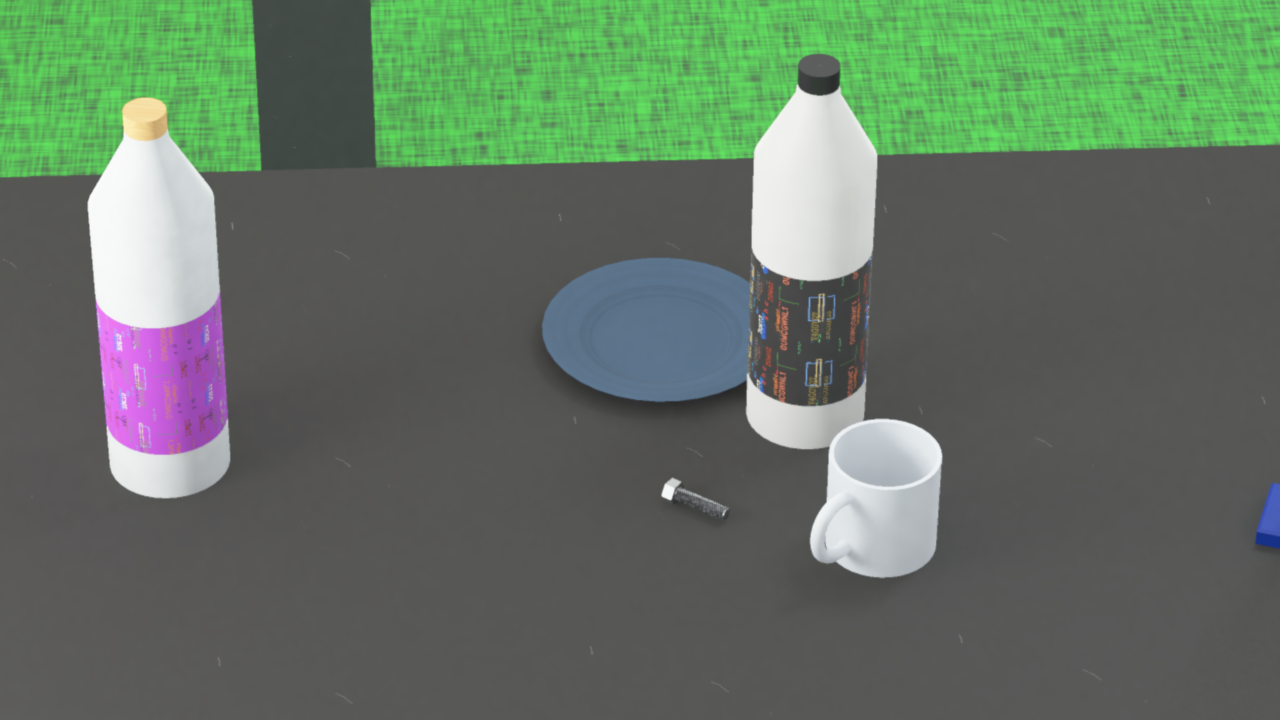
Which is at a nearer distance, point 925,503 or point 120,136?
point 925,503

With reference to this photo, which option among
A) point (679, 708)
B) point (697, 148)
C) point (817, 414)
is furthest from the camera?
point (697, 148)

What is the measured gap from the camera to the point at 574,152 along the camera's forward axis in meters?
4.90

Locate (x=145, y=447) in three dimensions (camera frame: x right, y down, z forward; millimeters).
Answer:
(-357, 63, 3113)

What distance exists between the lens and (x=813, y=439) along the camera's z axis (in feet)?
10.45

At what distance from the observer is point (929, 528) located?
307.0cm

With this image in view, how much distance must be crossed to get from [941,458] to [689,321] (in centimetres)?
32.3

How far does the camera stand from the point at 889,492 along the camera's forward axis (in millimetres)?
3028

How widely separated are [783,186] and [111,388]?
504 millimetres

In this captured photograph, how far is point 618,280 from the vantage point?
3.34 metres

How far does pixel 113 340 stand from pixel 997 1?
2.28 meters

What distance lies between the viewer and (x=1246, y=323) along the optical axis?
3.32 m

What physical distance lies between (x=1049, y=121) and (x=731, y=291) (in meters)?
1.70

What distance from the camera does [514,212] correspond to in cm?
342.6

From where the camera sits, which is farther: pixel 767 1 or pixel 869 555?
pixel 767 1

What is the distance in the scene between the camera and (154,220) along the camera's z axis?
3.00 meters

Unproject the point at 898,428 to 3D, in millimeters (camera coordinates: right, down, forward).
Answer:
(185, 49, 3089)

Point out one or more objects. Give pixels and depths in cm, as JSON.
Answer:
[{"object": "plate", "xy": [652, 329], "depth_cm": 329.9}]
